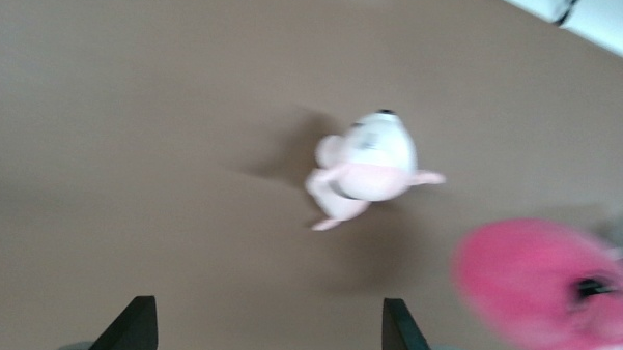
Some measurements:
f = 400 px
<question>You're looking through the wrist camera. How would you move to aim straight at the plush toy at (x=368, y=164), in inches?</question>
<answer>The offset is 3.7 inches right and 1.7 inches up.</answer>
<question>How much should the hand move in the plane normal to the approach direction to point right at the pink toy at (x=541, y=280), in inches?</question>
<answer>The in-plane displacement from the gripper axis to the pink toy at (x=541, y=280) amounts to 10.6 inches right and 2.9 inches down.</answer>
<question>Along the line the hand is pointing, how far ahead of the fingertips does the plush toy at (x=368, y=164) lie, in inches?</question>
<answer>Something like 11.9 inches.</answer>
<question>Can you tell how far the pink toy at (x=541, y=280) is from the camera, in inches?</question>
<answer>Roughly 16.5 inches.</answer>
